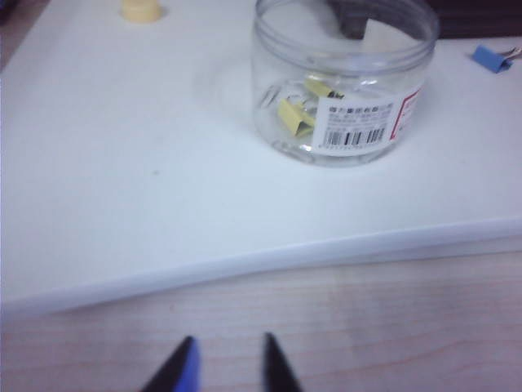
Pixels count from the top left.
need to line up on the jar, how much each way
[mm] To point right at the jar, I need to shift 42 mm right and 49 mm up.
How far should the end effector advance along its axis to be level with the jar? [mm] Counting only the direction the gripper points, the jar is ahead of the jaw tips by 117 mm.
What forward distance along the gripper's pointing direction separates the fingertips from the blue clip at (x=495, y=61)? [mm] Along the tool axis, the blue clip at (x=495, y=61) sits beyond the tool tip by 241 mm.
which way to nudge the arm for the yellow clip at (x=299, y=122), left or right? The yellow clip at (x=299, y=122) is positioned to the gripper's right.
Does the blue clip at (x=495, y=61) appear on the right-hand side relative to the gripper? yes
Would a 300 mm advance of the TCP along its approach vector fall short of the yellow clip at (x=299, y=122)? no
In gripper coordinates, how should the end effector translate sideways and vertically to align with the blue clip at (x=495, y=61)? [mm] Aligning the claw with the blue clip at (x=495, y=61) in the gripper frame takes 184 mm right and 31 mm up.
